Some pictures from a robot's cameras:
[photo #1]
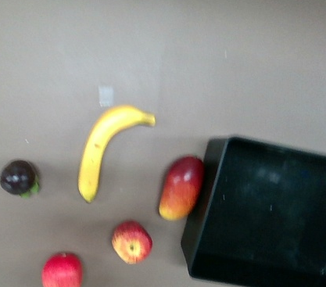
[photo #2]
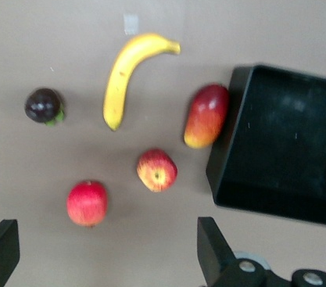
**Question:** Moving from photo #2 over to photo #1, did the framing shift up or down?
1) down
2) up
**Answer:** 2

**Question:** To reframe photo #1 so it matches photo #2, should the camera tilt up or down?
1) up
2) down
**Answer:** 2

